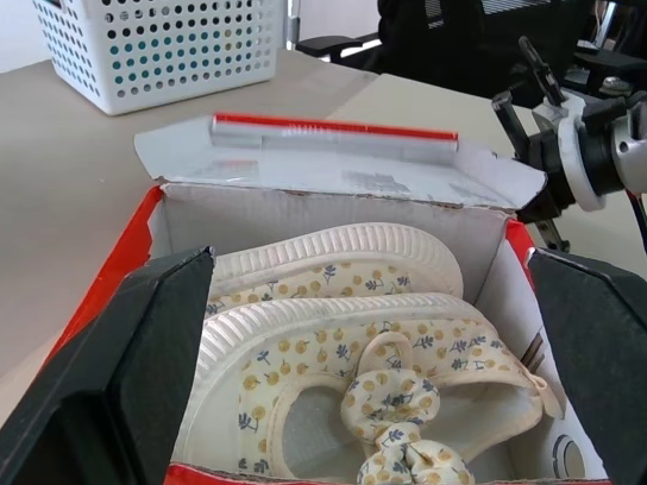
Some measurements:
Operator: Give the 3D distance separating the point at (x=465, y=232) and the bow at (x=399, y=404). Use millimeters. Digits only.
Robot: 108
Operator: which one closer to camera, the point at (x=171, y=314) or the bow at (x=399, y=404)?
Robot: point at (x=171, y=314)
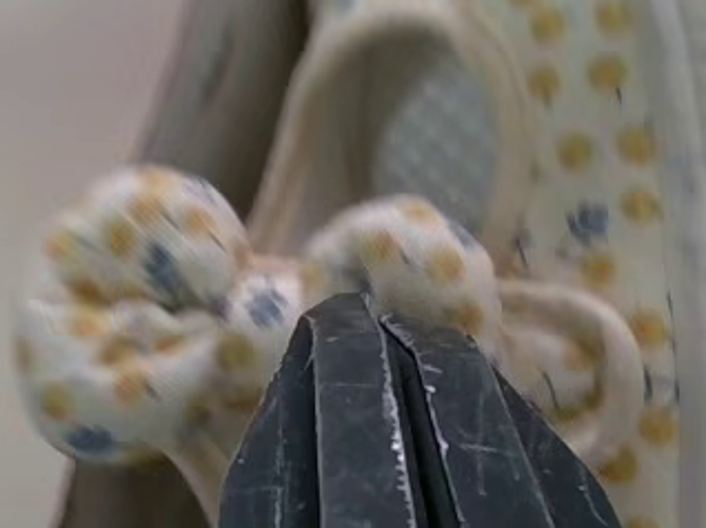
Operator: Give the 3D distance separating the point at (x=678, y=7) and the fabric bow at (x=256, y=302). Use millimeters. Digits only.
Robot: 65
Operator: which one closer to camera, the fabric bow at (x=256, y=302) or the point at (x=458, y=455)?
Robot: point at (x=458, y=455)
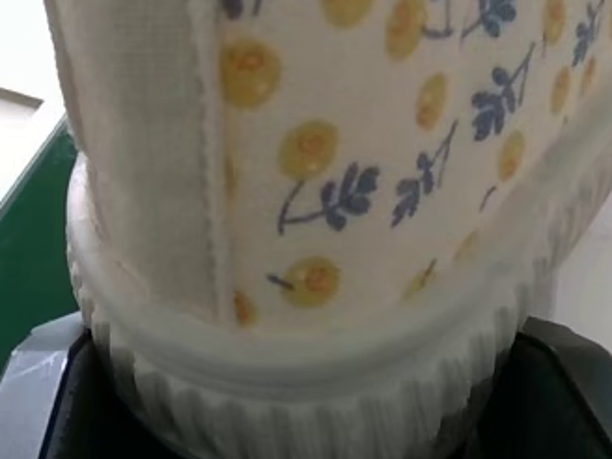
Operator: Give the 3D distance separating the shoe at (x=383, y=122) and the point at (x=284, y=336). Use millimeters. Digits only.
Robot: 21
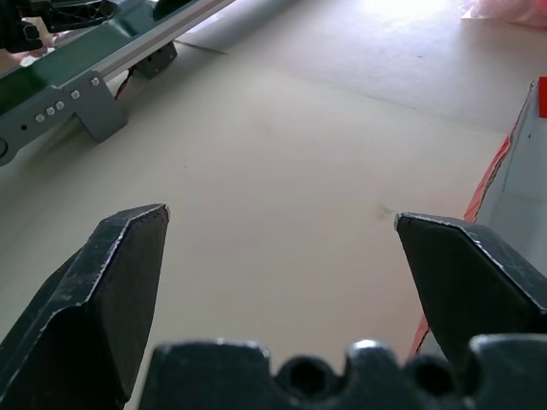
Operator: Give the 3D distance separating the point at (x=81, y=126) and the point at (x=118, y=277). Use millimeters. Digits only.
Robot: 373
